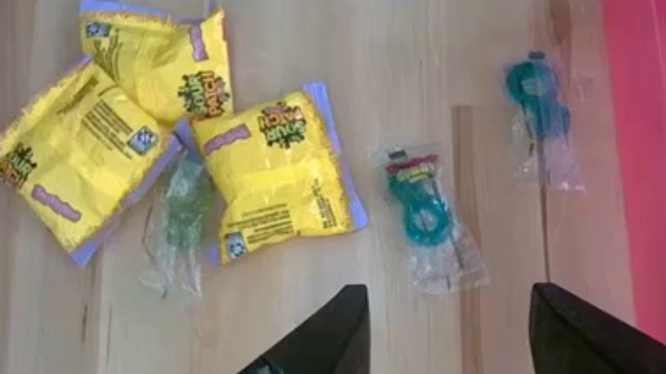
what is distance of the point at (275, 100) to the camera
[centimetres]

The camera is 30.6 cm from the point at (275, 100).

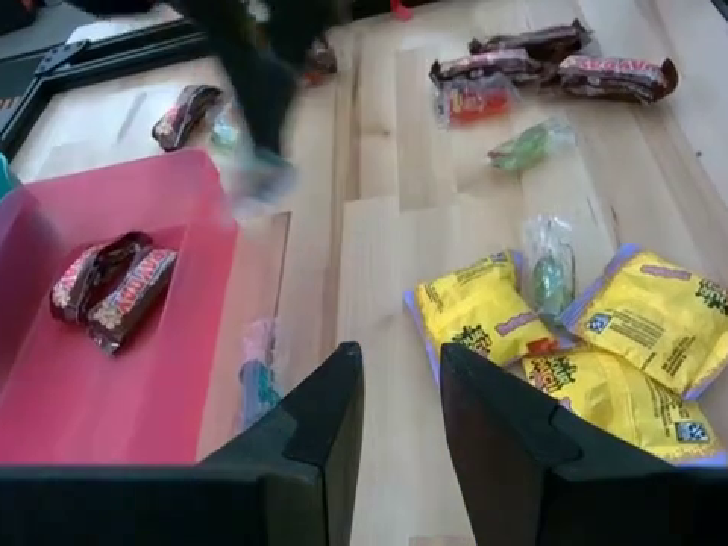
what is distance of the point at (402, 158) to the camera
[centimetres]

The camera is 39.9 cm from the point at (402, 158).

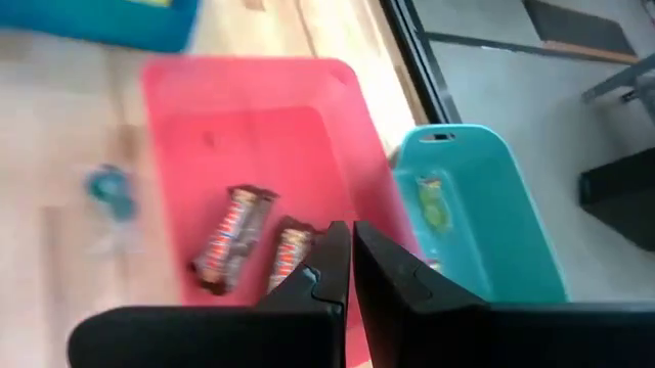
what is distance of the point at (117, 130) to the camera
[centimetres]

The camera is 28.2 cm from the point at (117, 130).

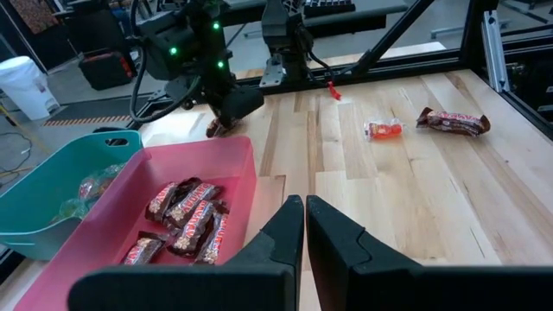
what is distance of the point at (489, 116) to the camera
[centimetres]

The camera is 44.2 cm from the point at (489, 116).

